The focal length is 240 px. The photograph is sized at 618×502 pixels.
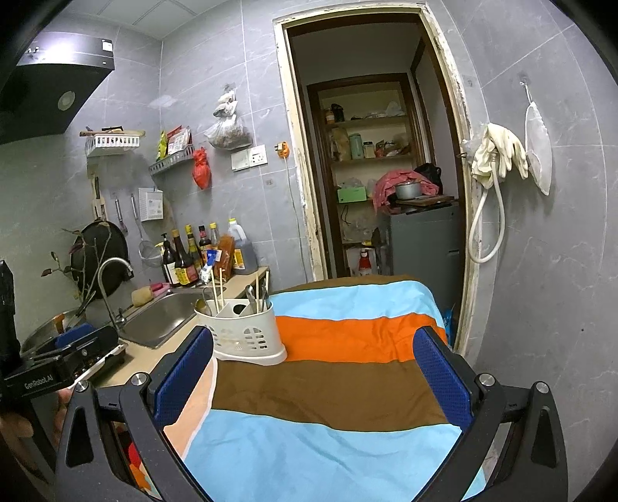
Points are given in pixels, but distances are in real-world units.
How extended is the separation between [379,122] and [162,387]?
2.393 metres

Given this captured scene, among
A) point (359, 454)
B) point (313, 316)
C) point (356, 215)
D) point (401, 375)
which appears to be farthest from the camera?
point (356, 215)

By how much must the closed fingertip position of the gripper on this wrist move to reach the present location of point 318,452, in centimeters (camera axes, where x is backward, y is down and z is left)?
(-11.2, 22.1, -0.9)

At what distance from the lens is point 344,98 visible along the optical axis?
191.3 cm

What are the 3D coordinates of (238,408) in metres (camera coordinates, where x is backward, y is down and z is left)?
(-0.340, 0.257, 0.124)

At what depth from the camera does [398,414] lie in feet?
0.926

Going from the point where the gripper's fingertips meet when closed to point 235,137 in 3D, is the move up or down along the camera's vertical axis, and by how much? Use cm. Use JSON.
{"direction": "up", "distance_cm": 54.4}

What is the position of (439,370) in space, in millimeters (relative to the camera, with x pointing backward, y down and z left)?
(-79, 45, -53)

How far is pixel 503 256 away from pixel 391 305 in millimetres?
640

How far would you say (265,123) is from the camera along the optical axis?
0.888 m

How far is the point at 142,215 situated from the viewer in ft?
2.988

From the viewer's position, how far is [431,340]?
9.2cm

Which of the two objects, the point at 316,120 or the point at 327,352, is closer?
the point at 327,352

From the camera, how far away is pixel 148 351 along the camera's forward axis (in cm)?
51.9

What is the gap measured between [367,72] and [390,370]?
2.350m

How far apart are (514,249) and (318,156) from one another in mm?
1802

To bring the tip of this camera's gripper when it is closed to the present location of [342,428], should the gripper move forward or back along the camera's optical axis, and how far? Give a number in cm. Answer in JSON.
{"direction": "forward", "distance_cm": 14.8}

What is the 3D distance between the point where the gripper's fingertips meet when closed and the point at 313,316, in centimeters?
48.8

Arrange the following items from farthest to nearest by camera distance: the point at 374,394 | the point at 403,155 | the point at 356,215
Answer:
the point at 356,215, the point at 403,155, the point at 374,394

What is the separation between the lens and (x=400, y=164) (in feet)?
6.579

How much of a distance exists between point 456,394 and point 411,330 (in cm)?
46.8

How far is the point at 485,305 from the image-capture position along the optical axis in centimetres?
90.5

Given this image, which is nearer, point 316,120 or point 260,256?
point 260,256

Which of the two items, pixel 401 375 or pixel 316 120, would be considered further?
pixel 316 120

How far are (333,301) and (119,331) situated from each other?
2.598ft

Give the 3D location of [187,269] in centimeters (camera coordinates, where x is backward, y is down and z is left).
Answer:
(-96.3, 4.2, 55.1)

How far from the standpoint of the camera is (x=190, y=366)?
84 mm
